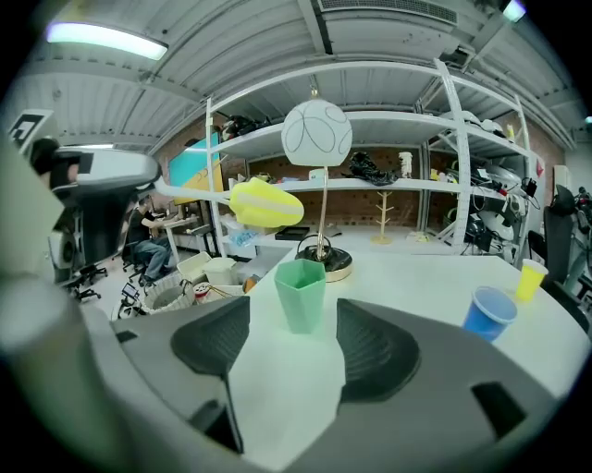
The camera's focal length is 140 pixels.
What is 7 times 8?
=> 56
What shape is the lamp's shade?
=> Rounded, like a globe
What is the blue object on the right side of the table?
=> It is a blue cup.
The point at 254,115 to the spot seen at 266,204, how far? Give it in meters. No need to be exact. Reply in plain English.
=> Roughly 1.7 m.
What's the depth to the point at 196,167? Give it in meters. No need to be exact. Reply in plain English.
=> That's 1.4 m.
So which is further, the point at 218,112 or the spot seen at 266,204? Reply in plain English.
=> the point at 218,112
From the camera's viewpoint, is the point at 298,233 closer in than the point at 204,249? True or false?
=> True.
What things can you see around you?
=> I can see a table with a lamp, a green container and some cups, along with metal shelves, a seated person and ceiling lights.
